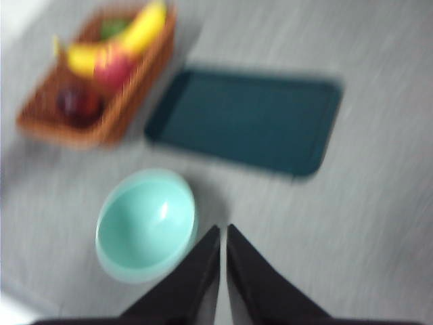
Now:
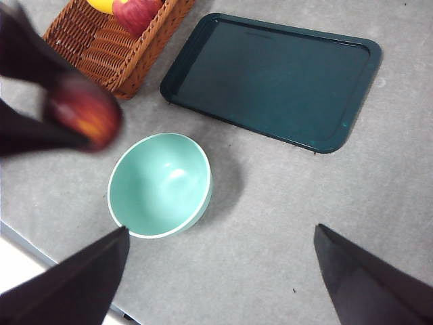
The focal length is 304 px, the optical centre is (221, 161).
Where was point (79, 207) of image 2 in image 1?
[67, 253]
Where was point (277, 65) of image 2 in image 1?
[251, 105]
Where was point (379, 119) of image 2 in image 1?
[346, 145]
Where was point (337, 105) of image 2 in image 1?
[308, 136]
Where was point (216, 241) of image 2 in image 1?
hidden
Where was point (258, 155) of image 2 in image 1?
[241, 186]
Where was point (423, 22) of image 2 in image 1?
[374, 60]
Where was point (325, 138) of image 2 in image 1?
[300, 166]
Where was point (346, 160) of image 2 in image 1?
[321, 184]
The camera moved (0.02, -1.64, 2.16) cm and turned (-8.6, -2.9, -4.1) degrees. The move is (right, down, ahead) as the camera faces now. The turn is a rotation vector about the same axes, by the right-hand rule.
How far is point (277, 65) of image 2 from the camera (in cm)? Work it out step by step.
In image 1: (251, 105)
Lens distortion: small
Without the rotation = (251, 105) rotated by (8.6, 2.9, 4.1) degrees = (274, 59)
Parallax in y = 59 - 65 = -6 px, too small to triangulate
Depth by eye ≈ 41.2 cm
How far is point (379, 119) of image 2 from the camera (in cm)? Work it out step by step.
In image 1: (346, 145)
Lens distortion: small
Without the rotation = (346, 145) rotated by (8.6, 2.9, 4.1) degrees = (369, 108)
Parallax in y = 108 - 119 = -11 px
Pixels from centre = 108 - 161 = -53 px
Depth = (focal length * move down - pixels from centre * move ahead) / parallax = (304 * (-1.64) - (-53) * 2.16) / (-11) = (-498.56 - (-114.48)) / (-11) = -384.08 / (-11) = 34.9 cm
